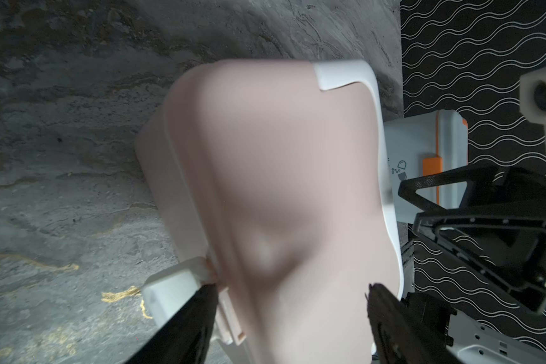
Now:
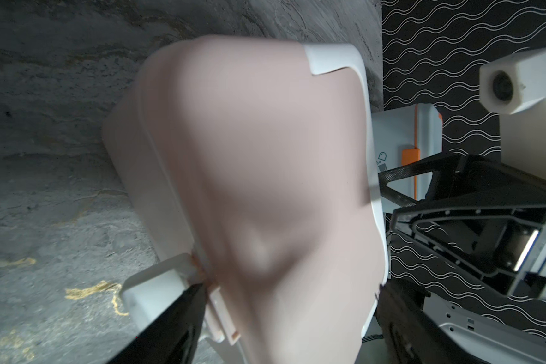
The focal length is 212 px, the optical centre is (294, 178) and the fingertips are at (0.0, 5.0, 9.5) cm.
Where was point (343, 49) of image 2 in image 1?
[353, 65]
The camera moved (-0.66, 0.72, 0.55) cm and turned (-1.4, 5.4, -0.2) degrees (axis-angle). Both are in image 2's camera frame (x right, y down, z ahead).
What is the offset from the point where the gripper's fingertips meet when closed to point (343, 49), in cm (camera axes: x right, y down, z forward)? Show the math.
Match in image 1: (353, 65)
Lens distortion: small, but non-square pixels can throw off triangulation
Depth by eye ≈ 13.0 cm
Right of the camera ≈ 3.0 cm
Down from the camera ≈ -7.3 cm
Offset = (right, down, depth) - fingertips = (3.0, -7.3, 13.0) - (0.0, 5.0, 9.5) = (3.0, -12.3, 3.5) cm
Is that point where the fingertips would close? no
